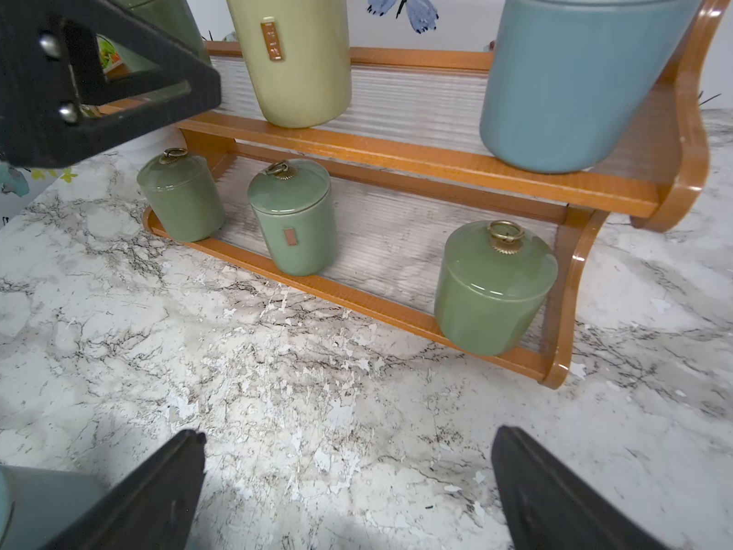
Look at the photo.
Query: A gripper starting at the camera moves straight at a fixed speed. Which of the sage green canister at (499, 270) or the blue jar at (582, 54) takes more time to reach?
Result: the sage green canister
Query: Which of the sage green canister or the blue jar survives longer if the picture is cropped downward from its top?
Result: the sage green canister
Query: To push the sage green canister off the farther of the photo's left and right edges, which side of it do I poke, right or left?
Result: right
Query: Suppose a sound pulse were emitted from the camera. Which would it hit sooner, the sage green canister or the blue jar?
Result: the blue jar
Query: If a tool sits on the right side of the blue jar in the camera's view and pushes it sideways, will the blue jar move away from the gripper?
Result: no
